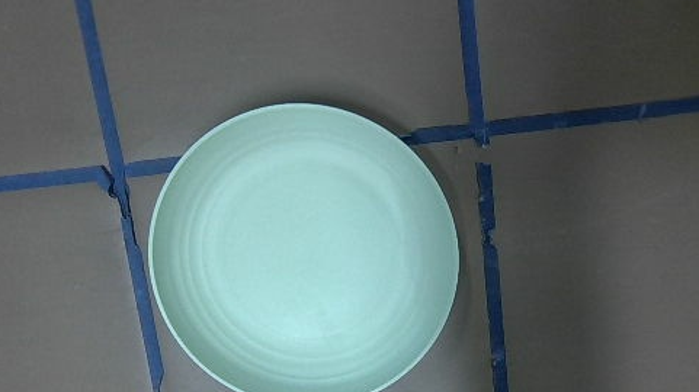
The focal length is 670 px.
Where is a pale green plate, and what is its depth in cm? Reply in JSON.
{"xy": [305, 250], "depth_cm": 45.9}
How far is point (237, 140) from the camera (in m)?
0.431
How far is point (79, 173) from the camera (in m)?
0.453
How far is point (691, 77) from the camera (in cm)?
43.6
